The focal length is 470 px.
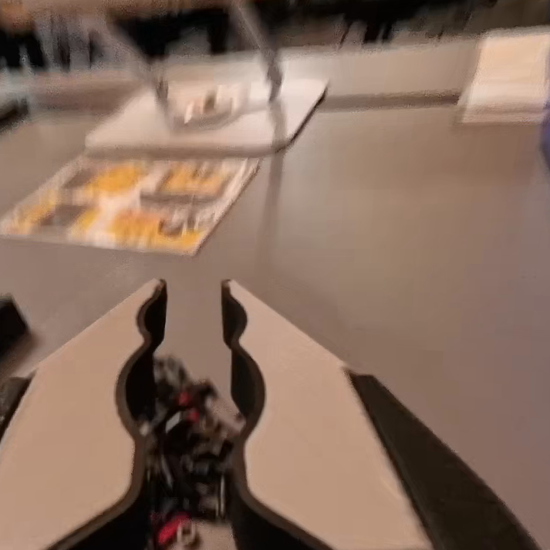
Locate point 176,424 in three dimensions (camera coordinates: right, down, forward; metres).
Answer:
(-0.043, 0.065, 0.195)

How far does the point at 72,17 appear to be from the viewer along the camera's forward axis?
1.312ft

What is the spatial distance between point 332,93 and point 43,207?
305 mm

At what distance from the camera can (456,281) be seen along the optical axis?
0.269 metres

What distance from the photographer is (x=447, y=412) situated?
20.2 centimetres

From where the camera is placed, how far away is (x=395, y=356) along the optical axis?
0.229 metres

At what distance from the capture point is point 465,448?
18.9 centimetres

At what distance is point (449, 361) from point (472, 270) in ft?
0.227

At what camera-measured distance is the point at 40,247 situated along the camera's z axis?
1.116ft

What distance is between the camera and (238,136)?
0.451 metres

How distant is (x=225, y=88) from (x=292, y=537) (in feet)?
1.780

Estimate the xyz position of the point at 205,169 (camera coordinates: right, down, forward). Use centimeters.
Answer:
(-6.2, -8.7, 41.2)

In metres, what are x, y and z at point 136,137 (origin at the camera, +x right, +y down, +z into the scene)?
(-0.143, -0.137, 0.483)

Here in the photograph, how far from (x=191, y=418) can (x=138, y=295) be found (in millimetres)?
99

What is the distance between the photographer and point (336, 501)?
0.069 meters

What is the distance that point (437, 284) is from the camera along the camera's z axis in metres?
0.267
